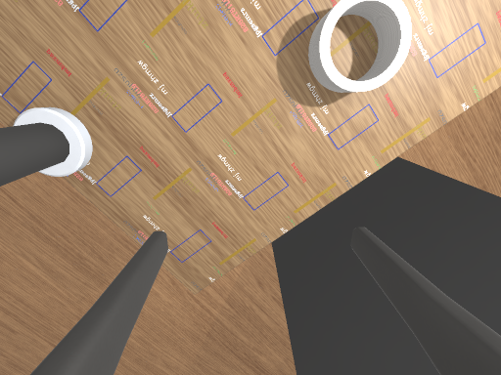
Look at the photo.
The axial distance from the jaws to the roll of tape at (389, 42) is 8.2 inches.
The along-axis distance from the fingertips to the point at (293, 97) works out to 9.3 inches.
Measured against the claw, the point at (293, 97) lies right.
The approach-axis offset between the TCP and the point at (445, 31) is 9.2 inches.
